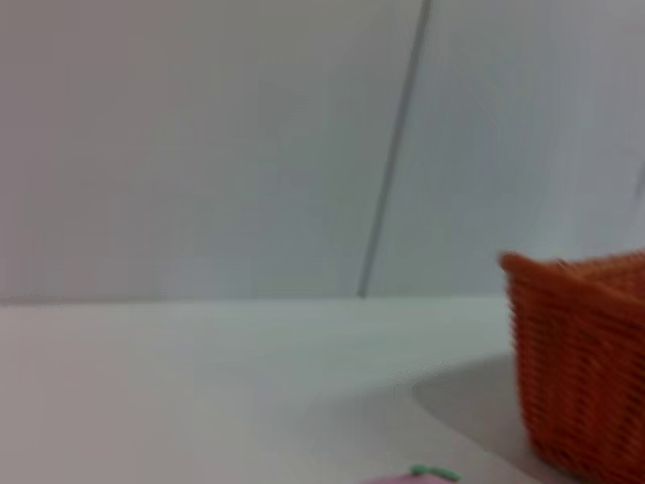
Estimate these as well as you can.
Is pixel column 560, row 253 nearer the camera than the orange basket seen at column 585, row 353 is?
No

